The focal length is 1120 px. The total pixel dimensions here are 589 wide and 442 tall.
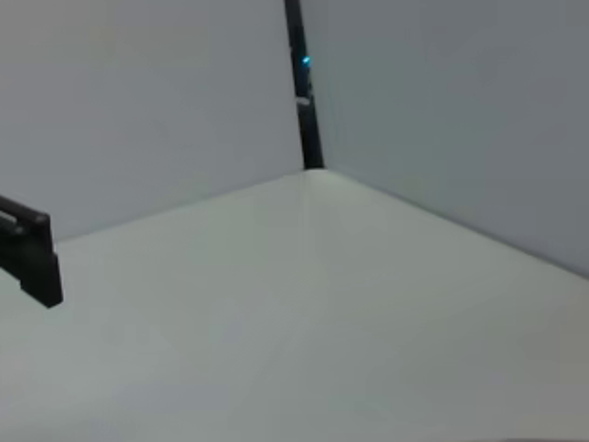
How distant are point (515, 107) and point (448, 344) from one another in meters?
0.171

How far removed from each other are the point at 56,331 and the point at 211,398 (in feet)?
0.531

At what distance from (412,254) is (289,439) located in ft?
0.825

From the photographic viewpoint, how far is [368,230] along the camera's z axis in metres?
0.878

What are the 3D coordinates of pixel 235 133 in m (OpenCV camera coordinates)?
(-0.051, -0.077, 0.984)

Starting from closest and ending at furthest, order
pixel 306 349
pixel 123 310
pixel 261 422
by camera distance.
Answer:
pixel 261 422 → pixel 306 349 → pixel 123 310

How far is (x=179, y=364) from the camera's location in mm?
701

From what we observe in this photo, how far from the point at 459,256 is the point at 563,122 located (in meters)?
0.136

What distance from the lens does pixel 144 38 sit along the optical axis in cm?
91.7

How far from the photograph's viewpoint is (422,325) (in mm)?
716

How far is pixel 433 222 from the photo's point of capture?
2.869 ft

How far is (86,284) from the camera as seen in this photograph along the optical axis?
84.1 centimetres

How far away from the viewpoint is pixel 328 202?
94.7 centimetres

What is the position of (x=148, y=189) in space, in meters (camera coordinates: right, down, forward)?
(-0.125, -0.027, 0.957)

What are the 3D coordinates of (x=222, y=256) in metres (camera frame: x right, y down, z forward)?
(-0.055, 0.027, 0.863)

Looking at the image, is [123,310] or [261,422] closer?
[261,422]

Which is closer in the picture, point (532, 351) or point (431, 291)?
point (532, 351)

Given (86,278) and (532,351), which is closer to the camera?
(532,351)

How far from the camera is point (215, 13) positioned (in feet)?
3.089

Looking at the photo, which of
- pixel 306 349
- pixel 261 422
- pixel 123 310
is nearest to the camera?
pixel 261 422

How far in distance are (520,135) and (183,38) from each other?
31.1cm

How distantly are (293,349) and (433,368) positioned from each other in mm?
90

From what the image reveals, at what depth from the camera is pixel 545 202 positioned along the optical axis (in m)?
0.761
